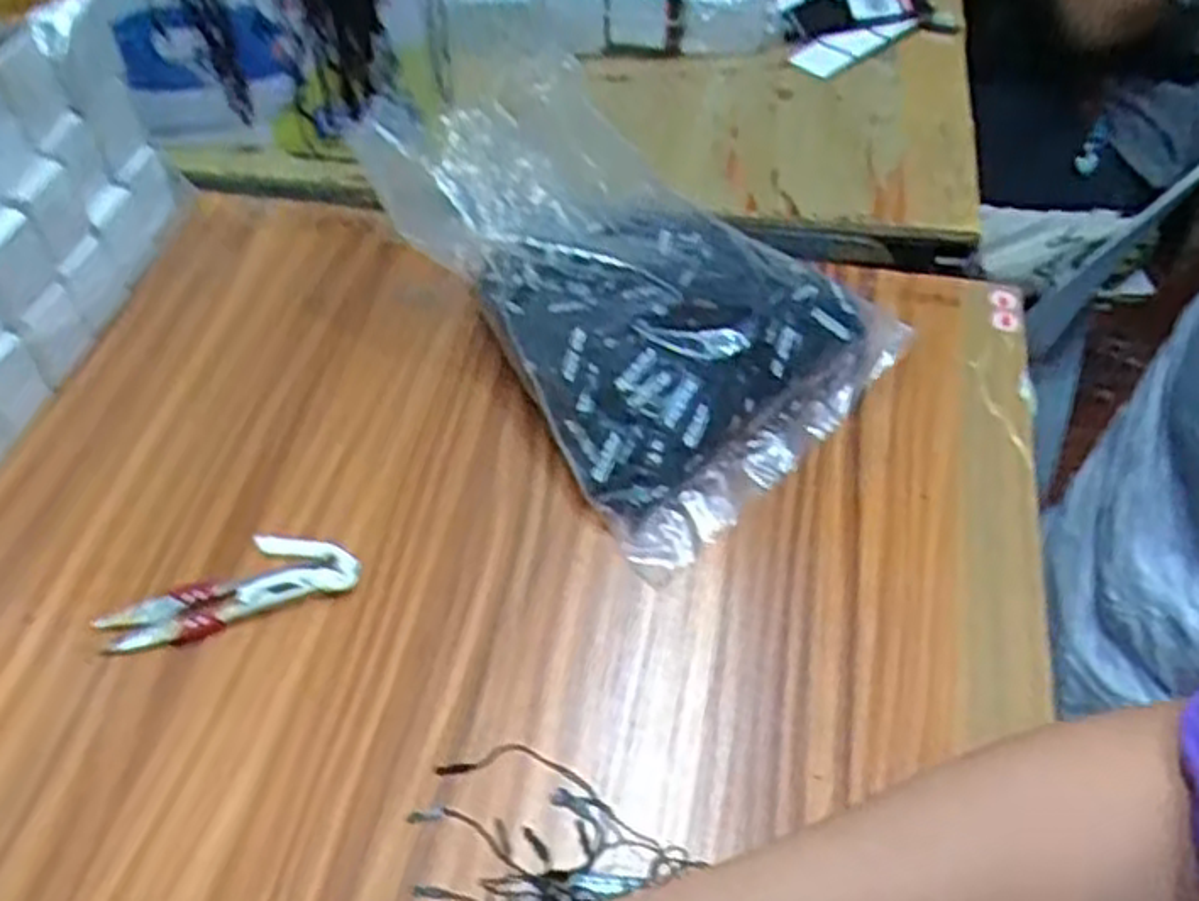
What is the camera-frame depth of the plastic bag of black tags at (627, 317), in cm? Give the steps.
Edge pixels: (381, 99), (771, 489)
True span across the line of sight: about 28.9 cm
Apparent span = sqrt((771 - 381)^2 + (489 - 99)^2) = 552 px
Focal length: about 1030 px
Depth = focal length * true span / apparent span = 1030 * 28.9 / 552 = 53.9 cm
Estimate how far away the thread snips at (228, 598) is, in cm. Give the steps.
Edge pixels: (97, 630), (346, 549)
True span across the line of sight: about 11.3 cm
Apparent span = sqrt((346 - 97)^2 + (630 - 549)^2) = 262 px
Depth = focal length * true span / apparent span = 1030 * 11.3 / 262 = 44.4 cm
